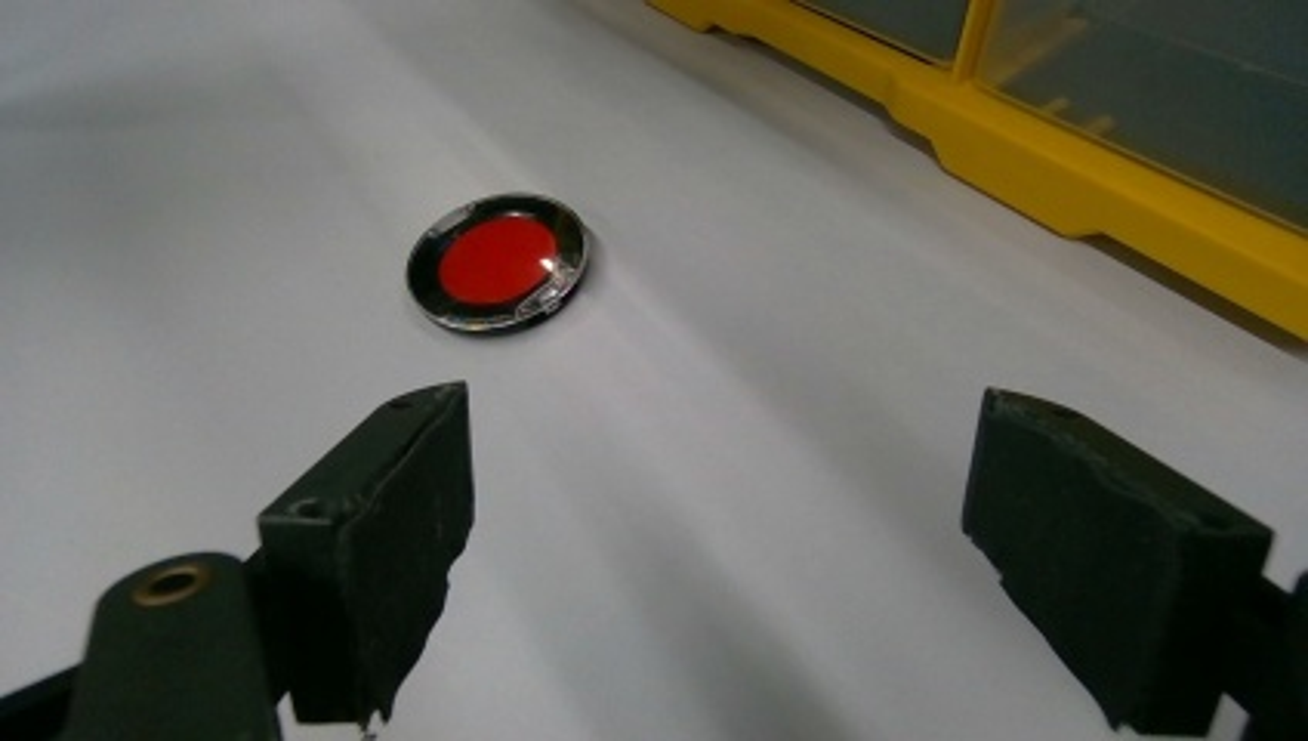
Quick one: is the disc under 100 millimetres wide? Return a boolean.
True
